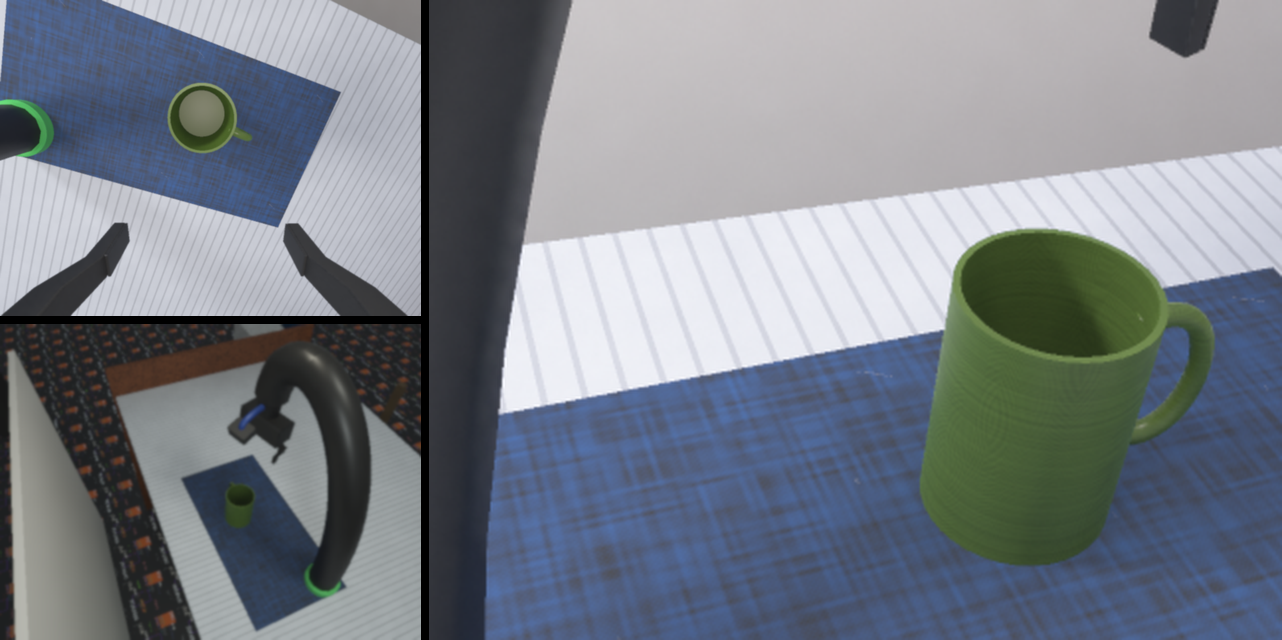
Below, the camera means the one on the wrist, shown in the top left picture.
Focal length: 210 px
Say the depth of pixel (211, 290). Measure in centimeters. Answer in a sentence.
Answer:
From the viewpoint of this photo, pixel (211, 290) is 45.2 centimeters away.
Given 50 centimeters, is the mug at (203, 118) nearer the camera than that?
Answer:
yes
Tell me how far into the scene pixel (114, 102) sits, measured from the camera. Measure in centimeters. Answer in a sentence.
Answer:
In camera coordinates, pixel (114, 102) has a depth of 34.0 centimeters.
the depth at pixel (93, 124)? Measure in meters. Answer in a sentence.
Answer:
Pixel (93, 124) appears at a camera distance of 0.348 meters.
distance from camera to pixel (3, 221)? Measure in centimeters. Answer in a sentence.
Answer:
Pixel (3, 221) has a depth from the camera of 38.6 centimeters.
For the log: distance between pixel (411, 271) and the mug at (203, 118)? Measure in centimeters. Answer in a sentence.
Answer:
Measured point to point, pixel (411, 271) and the mug at (203, 118) are 57.0 centimeters apart.
